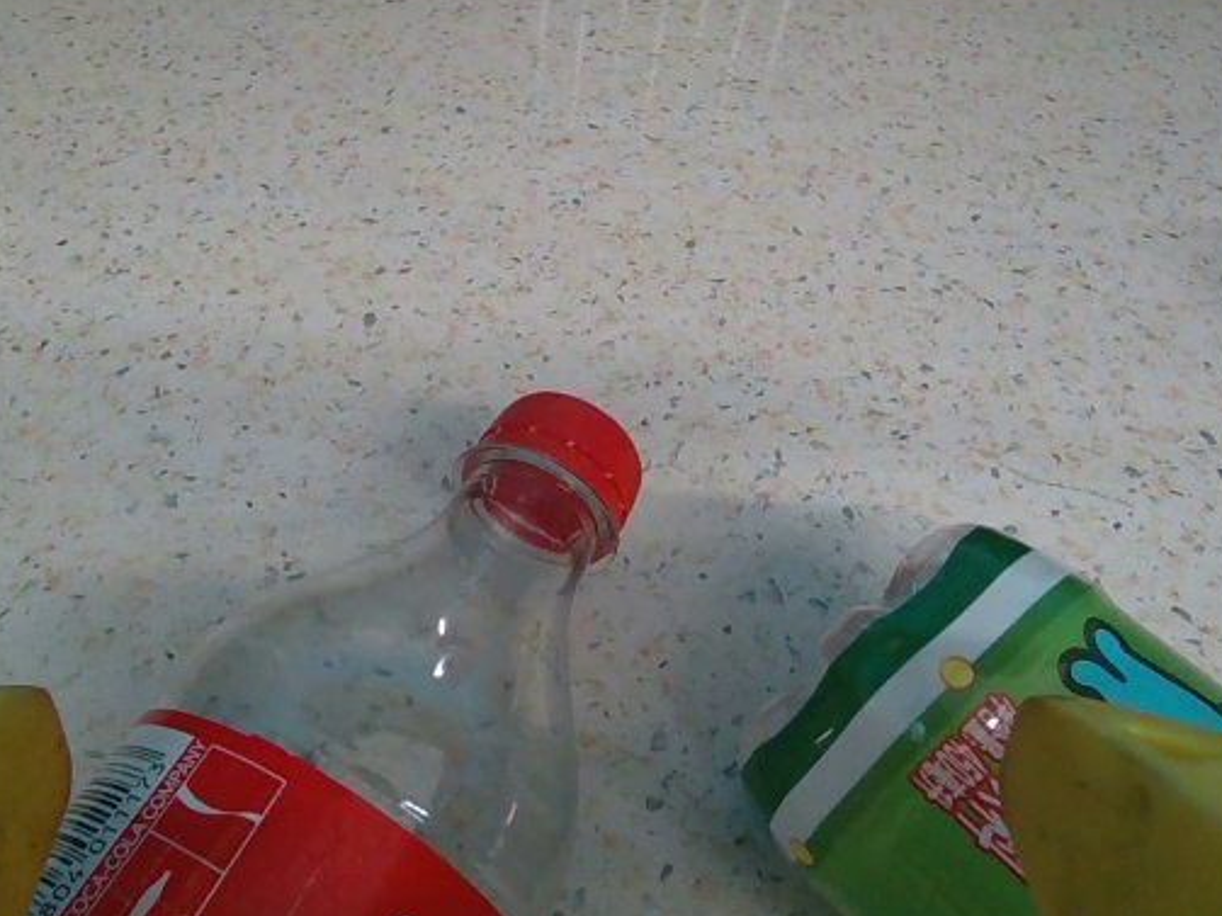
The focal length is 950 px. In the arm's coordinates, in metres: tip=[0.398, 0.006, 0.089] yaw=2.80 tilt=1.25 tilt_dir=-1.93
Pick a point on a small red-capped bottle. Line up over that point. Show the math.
Small red-capped bottle: at (348, 812)
Where the gripper would land: (515, 855)
Error right in the picture ≈ -0.019 m
Error up in the picture ≈ -0.001 m
Picture right, in the arm's axes = (cos(yaw), sin(yaw)) = (cos(2.80), sin(2.80)) = (-0.942, 0.335)
Picture up, in the arm's axes = (-sin(yaw), cos(yaw)) = (-0.335, -0.942)
Move = error right × picture right + error up × picture up = -0.019 × (-0.942, 0.335) + (-0.001) × (-0.335, -0.942) = (0.018, -0.005) m
New position = tip + move = (0.398, 0.006) + (0.018, -0.005) = (0.416, 0.001) m
Length of the move = √(0.018² + (-0.005)²) = 0.019 m
Already lined up (within 0.02 m)? 0.019 < 0.02, so yes
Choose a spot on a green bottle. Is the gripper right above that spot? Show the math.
Green bottle: at (870, 766)
Where the gripper would land: (515, 855)
Error right in the picture ≈ 0.045 m
Error up in the picture ≈ 0.011 m
Picture right, in the arm's axes = (cos(yaw), sin(yaw)) = (cos(2.80), sin(2.80)) = (-0.942, 0.335)
Picture up, in the arm's axes = (-sin(yaw), cos(yaw)) = (-0.335, -0.942)
Move = error right × picture right + error up × picture up = 0.045 × (-0.942, 0.335) + 0.011 × (-0.335, -0.942) = (-0.046, 0.005) m
New position = tip + move = (0.398, 0.006) + (-0.046, 0.005) = (0.352, 0.011) m
Length of the move = √((-0.046)² + 0.005²) = 0.046 m
Lined up (within 0.02 m)? 0.046 ≥ 0.02, so no
